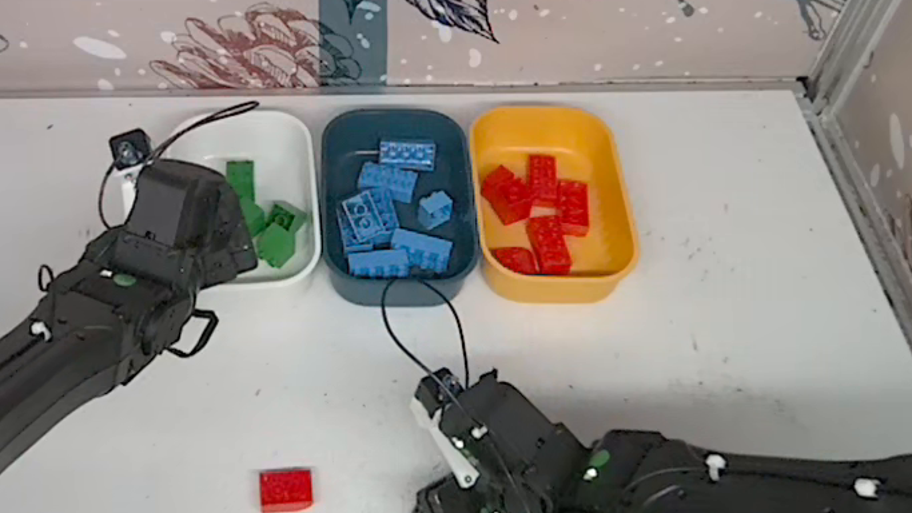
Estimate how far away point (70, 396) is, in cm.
58.8
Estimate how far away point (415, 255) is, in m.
1.046
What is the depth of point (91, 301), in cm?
63.8
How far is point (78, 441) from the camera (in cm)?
94.4
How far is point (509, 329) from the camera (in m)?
1.035
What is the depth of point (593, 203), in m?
1.101
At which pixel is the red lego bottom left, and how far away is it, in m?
(283, 490), 0.893 m
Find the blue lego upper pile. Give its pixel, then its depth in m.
(422, 156), 1.151 m
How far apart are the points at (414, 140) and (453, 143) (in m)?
0.058
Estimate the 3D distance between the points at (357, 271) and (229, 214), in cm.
22.3
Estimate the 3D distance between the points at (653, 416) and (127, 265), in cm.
55.9
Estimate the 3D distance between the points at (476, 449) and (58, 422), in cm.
30.3
